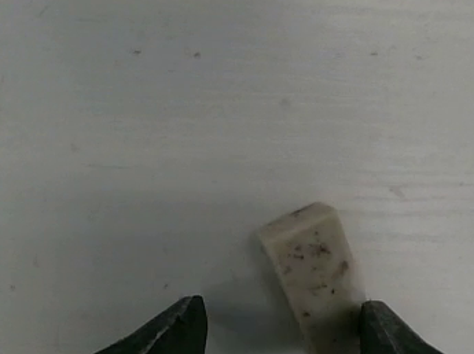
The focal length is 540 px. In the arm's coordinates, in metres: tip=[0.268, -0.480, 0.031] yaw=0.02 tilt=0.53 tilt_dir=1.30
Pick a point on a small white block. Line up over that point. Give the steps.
Small white block: pixel (313, 273)
Spot straight below the gripper: (277, 299)
Offset right in the picture ~ 0.008 m
Offset up in the picture ~ 0.015 m
Picture right, in the arm's axes = (cos(yaw), sin(yaw)) = (cos(0.02), sin(0.02)) = (1.000, 0.020)
Picture up, in the arm's axes = (-sin(yaw), cos(yaw)) = (-0.020, 1.000)
Move = offset right * picture right + offset up * picture up = 0.008 * (1.000, 0.020) + 0.015 * (-0.020, 1.000) = (0.008, 0.015) m
New position = tip + move = (0.268, -0.480) + (0.008, 0.015) = (0.276, -0.465) m
Length of the move = sqrt(0.008**2 + 0.015**2) = 0.017 m
Lined up before moving (within 0.02 m)? 0.017 < 0.02, so yes
